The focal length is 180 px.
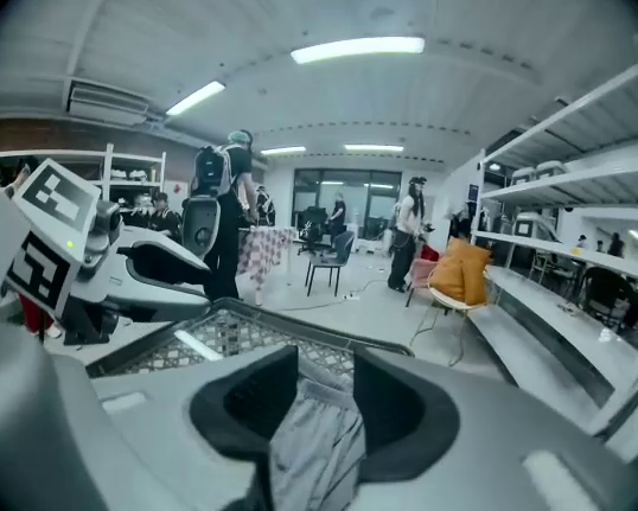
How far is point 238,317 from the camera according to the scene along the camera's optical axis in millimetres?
535

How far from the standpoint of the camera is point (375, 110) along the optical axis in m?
2.569

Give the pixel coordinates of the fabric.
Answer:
[317,467]

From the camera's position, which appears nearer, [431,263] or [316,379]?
[316,379]

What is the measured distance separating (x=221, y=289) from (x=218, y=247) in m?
0.415

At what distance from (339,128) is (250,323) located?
4.147m

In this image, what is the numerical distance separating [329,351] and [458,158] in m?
5.354

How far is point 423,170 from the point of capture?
14.013 ft

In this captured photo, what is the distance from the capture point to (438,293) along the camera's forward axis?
1.295 metres

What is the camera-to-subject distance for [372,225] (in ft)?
16.620

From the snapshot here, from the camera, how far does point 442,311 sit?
197.3cm

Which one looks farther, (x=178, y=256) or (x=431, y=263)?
(x=431, y=263)

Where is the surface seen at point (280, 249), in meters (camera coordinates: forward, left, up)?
(2.072, 0.453, 0.070)

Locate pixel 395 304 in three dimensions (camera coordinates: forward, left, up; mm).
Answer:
(2164, -995, -634)

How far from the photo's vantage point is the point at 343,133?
351.4cm

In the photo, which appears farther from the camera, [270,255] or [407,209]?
[407,209]

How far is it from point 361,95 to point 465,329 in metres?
3.550

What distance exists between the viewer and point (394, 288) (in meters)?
2.662
